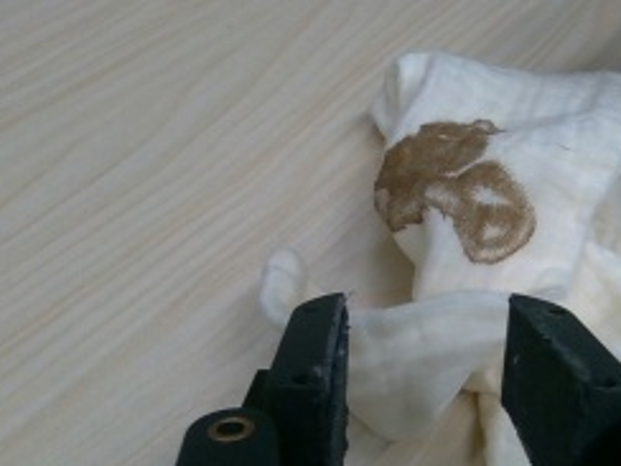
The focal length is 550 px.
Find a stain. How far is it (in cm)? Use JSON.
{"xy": [436, 176], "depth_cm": 15.7}
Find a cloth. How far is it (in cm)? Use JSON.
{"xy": [601, 192], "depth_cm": 15.7}
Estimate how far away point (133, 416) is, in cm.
15.7
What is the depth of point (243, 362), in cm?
16.6
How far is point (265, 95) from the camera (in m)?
0.231
